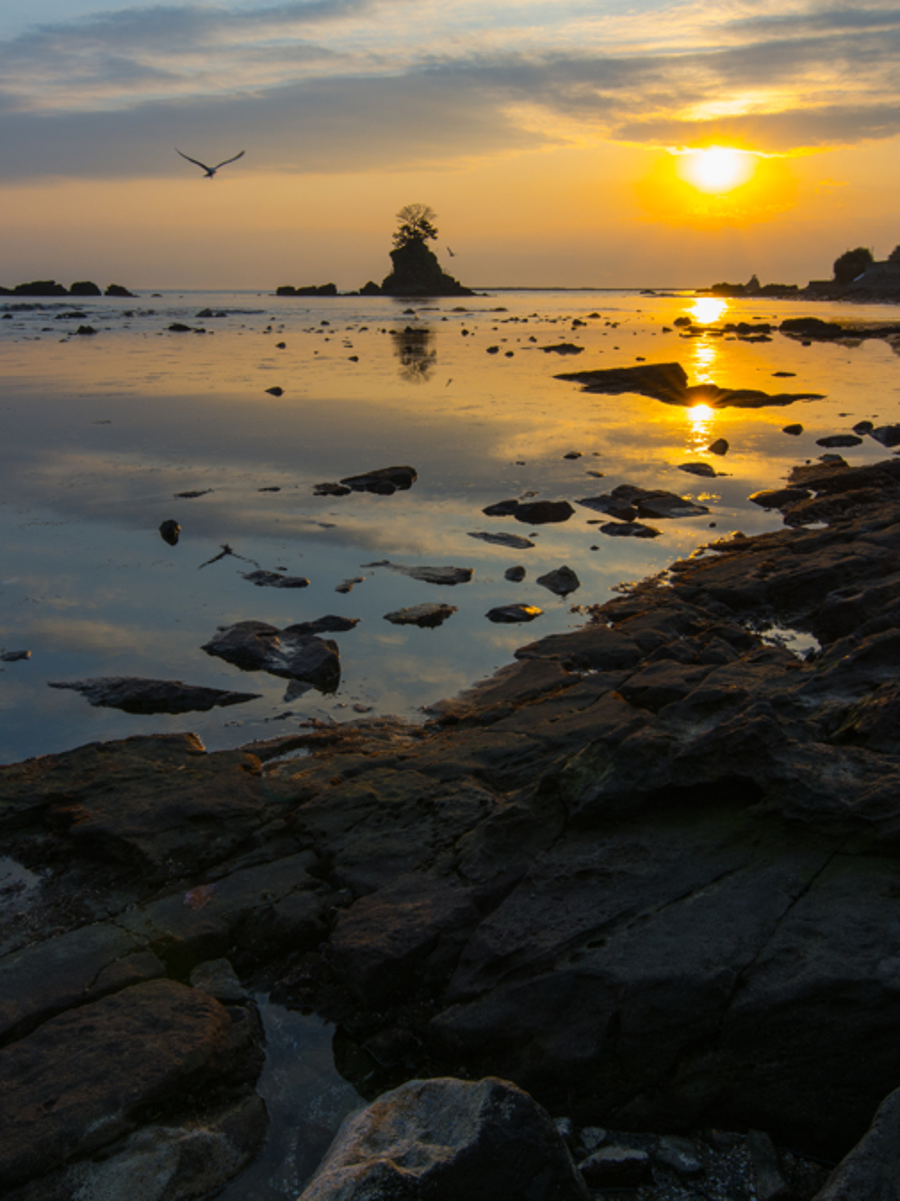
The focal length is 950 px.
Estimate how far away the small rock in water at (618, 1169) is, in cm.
324.0
